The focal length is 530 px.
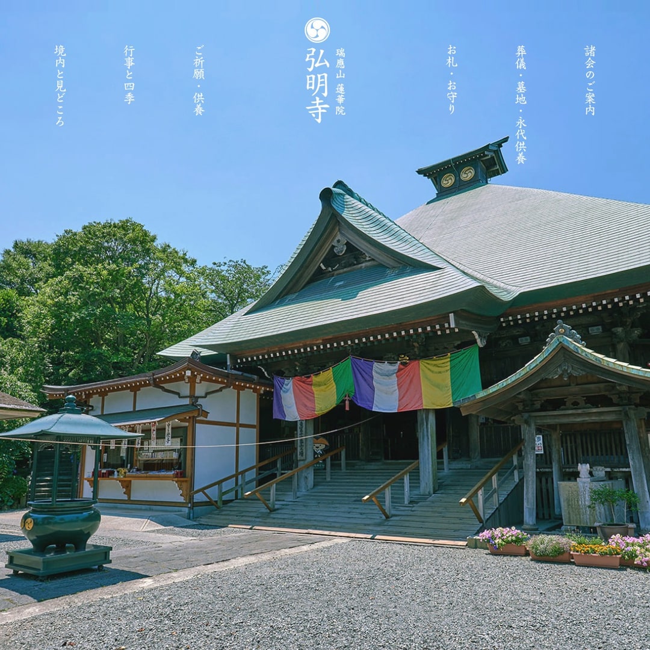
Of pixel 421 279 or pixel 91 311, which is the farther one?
pixel 91 311

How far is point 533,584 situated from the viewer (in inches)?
240

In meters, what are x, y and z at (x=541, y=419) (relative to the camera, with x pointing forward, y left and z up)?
(9.35, -3.80, -1.66)

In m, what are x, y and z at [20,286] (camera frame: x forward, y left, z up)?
(34.28, 19.55, 2.49)

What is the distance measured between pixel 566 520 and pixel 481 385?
13.1ft

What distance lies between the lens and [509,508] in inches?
416

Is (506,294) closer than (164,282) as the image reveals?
Yes

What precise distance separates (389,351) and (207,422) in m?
5.41

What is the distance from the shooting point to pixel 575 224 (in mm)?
14609

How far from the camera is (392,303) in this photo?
12586 millimetres

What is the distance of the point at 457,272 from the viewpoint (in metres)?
12.5

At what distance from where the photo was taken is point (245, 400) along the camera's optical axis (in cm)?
1617

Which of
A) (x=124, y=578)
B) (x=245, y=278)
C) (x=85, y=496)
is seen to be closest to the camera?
(x=124, y=578)

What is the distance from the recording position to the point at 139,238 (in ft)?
87.8

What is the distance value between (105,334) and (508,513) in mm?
20957

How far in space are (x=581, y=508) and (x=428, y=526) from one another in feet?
9.05

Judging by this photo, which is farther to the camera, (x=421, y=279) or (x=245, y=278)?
(x=245, y=278)

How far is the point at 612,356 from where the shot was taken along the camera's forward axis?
11.5 metres

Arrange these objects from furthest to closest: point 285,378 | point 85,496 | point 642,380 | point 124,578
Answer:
point 85,496, point 285,378, point 642,380, point 124,578

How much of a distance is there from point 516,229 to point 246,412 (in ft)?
32.5

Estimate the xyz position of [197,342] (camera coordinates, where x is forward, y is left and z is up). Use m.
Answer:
(16.19, 3.88, -0.52)

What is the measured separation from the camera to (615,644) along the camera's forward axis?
4.18 metres

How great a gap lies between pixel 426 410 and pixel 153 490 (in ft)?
27.1
